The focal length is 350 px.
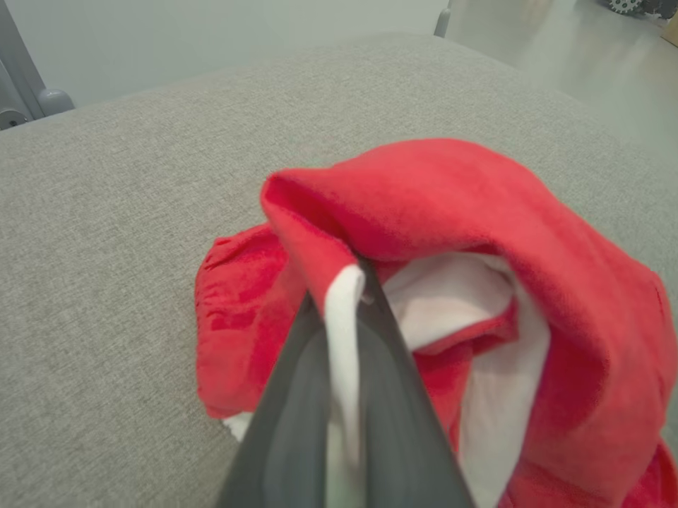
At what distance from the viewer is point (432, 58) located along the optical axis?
1.299ft

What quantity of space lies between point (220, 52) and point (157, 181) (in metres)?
0.52

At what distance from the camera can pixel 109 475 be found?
0.388ft

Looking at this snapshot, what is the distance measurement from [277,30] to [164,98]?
472mm

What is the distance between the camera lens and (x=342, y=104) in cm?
29.2

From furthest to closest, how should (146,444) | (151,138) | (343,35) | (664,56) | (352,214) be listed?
(664,56), (343,35), (151,138), (146,444), (352,214)

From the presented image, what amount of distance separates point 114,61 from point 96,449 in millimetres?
585

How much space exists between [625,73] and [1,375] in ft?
8.10

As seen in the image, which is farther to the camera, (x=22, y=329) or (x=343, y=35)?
(x=343, y=35)

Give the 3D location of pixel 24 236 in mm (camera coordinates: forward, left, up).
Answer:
(170, 162, 9)

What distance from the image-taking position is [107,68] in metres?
0.50

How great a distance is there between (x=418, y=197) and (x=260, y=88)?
0.28 m

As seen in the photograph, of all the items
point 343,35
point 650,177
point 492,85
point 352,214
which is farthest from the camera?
point 343,35

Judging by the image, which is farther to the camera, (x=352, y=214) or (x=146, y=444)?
(x=146, y=444)

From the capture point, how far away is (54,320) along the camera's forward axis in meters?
0.15

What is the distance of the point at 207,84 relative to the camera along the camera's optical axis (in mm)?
307

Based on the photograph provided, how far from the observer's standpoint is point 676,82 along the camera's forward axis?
1742 millimetres

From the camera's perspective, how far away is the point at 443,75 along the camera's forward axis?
363 millimetres

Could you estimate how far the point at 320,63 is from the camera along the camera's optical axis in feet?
1.16

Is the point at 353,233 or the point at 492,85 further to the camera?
the point at 492,85

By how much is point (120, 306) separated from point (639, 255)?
32.1cm

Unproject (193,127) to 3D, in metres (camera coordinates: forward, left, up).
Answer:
(0.248, 0.107, 0.094)

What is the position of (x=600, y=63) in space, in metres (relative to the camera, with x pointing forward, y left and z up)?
(1.750, -1.383, 1.005)
